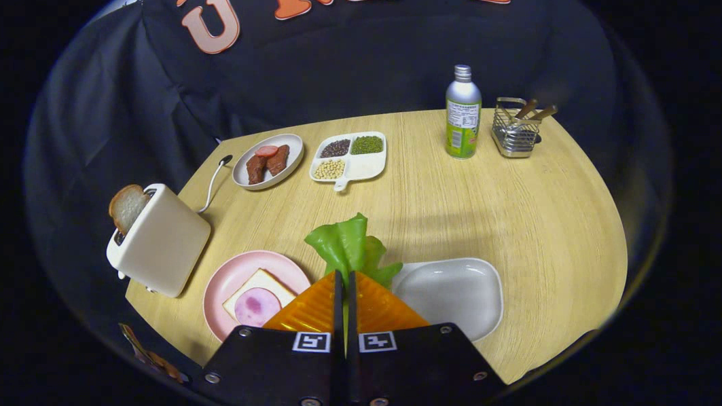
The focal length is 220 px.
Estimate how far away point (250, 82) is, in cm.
71.0
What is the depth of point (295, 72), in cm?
63.3
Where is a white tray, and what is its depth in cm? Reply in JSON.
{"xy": [365, 164], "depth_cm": 44.0}
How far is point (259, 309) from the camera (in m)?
0.237
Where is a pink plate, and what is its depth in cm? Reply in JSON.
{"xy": [239, 267], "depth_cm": 31.1}
